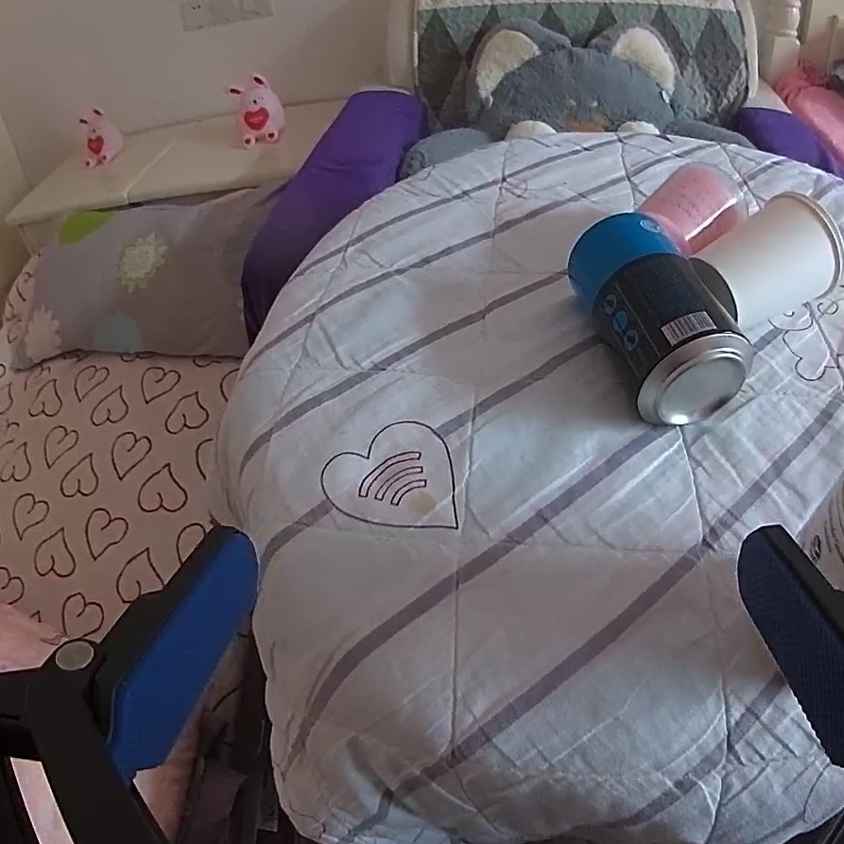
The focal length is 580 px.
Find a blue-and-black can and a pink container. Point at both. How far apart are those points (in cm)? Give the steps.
Blue-and-black can: at (687, 357), depth ≈ 25.5 cm
Pink container: at (697, 203), depth ≈ 34.9 cm
Gap across the image ≈ 10.9 cm
Depth gap = 34.9 - 25.5 = 9.4 cm
Total distance = √(gap across the image² + depth gap²) = √(10.9² + 9.4²) = 14.4 cm
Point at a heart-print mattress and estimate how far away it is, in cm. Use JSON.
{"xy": [508, 643], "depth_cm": 21.6}
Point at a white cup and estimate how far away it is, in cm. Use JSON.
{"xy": [782, 259], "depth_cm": 31.2}
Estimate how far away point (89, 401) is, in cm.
89.4
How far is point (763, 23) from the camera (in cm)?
107.9
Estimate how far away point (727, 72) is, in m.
0.994
